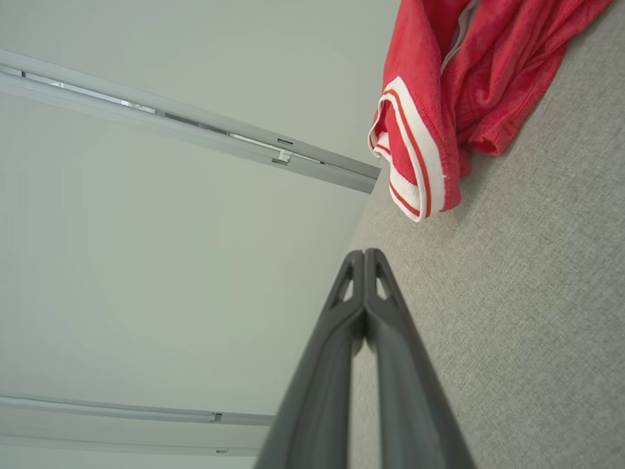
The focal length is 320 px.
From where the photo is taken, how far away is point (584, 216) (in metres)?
0.123

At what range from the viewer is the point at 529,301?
0.467 feet

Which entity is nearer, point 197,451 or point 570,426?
point 570,426

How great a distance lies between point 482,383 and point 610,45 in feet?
0.578

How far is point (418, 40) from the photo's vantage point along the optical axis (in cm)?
15.6

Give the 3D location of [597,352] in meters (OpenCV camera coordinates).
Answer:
(0.112, 0.047, 0.111)

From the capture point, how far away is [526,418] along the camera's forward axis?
5.35 inches

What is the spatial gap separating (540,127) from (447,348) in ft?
0.454

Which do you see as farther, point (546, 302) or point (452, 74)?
point (452, 74)

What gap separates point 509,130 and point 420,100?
0.054 m

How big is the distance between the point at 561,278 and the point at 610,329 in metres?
0.027

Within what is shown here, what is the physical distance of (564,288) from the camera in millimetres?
127

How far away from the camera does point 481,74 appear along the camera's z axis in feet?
0.533

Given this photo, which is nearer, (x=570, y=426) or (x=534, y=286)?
(x=570, y=426)

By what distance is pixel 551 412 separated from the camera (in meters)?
0.126

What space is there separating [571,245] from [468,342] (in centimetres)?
8.0

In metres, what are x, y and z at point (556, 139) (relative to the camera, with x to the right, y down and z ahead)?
(0.118, -0.046, 0.141)

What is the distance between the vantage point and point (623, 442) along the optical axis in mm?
99

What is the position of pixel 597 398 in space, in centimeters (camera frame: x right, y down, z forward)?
(11.0, 6.4, 10.9)

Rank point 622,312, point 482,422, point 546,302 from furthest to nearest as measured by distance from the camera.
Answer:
point 482,422 > point 546,302 > point 622,312

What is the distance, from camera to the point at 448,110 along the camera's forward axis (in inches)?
6.67

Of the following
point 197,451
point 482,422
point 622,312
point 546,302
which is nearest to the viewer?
point 622,312

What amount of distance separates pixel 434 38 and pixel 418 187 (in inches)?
3.19
